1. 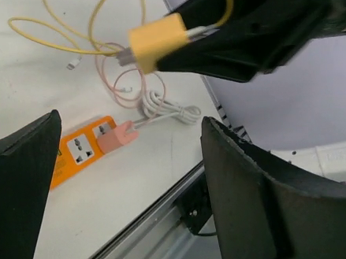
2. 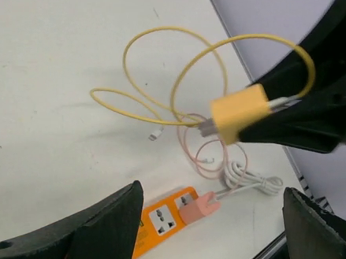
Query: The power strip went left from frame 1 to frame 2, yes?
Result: no
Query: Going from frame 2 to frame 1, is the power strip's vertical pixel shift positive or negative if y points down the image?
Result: negative
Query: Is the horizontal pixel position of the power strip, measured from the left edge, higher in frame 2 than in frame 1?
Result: yes
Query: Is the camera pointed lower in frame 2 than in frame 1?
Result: no
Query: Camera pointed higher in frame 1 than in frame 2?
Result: no
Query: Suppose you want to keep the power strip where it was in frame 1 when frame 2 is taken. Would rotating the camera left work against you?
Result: yes
